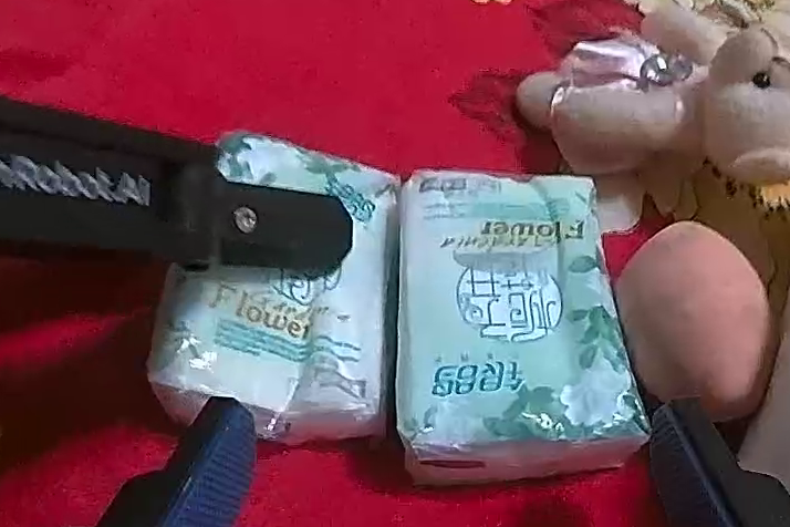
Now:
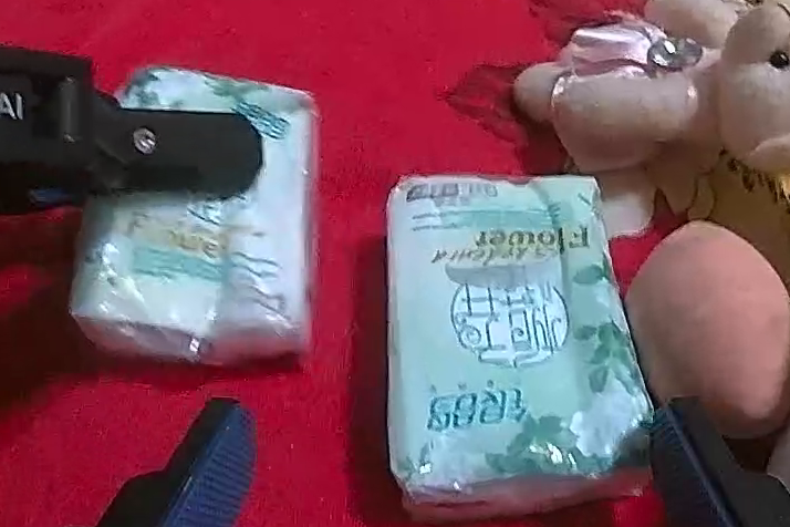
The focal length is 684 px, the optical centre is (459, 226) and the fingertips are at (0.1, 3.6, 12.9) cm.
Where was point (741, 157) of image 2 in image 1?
[723, 168]
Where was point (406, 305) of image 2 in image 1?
[416, 285]
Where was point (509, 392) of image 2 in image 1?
[506, 365]
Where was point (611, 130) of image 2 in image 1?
[605, 138]
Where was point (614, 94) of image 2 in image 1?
[609, 105]
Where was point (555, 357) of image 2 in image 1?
[550, 335]
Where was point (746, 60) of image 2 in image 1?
[731, 79]
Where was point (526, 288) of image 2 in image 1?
[525, 274]
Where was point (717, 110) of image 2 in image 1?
[702, 124]
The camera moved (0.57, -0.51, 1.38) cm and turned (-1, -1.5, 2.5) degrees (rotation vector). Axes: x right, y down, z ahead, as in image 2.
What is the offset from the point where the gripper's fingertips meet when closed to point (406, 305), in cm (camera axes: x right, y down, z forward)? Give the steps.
In image 1: (416, 285)
Lens distortion: small
With the camera's turn undone = (416, 285) rotated by (1, 1.5, -2.5) degrees = (436, 274)
Disparity in y = 274 − 305 = -31 px
Pixels from centre = 274 − 226 = 48 px
Depth = (focal length × move down − pixels from centre × move ahead) ÷ disparity = (684 × (-0.51) − 48 × 1.38) ÷ (-31) = (-348.84 − 66.24) ÷ (-31) = -415.08 ÷ (-31) = 13.4 cm
Right of the camera = (x − centre x) × depth ÷ focal length = (406 − 459) × 13.4 ÷ 684 = -1.0 cm
Down from the camera = (y − centre y) × depth ÷ focal length = (305 − 226) × 13.4 ÷ 684 = 1.5 cm
From the fingertips = (right, down, depth) − fingertips = (-1.0, 1.5, 13.4) − (0.1, 3.6, 12.9) = (-1.1, -2.1, 0.5) cm
If I closed now, would that point be between the fingertips? no
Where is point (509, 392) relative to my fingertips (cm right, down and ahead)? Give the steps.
In image 1: (506, 365)
Lens distortion: small
With the camera's turn undone = (506, 365) rotated by (1, 1.5, -2.5) degrees = (530, 350)
Disparity in y = 350 − 392 = -42 px
Pixels from centre = 350 − 226 = 124 px
Depth = (focal length × move down − pixels from centre × move ahead) ÷ disparity = (684 × (-0.51) − 124 × 1.38) ÷ (-42) = (-348.84 − 171.12) ÷ (-42) = -519.96 ÷ (-42) = 12.4 cm
Right of the camera = (x − centre x) × depth ÷ focal length = (509 − 459) × 12.4 ÷ 684 = 0.9 cm
Down from the camera = (y − centre y) × depth ÷ focal length = (392 − 226) × 12.4 ÷ 684 = 3.0 cm
From the fingertips = (right, down, depth) − fingertips = (0.9, 3.0, 12.4) − (0.1, 3.6, 12.9) = (0.8, -0.6, -0.5) cm
If I closed now, would that point be between the fingertips? yes
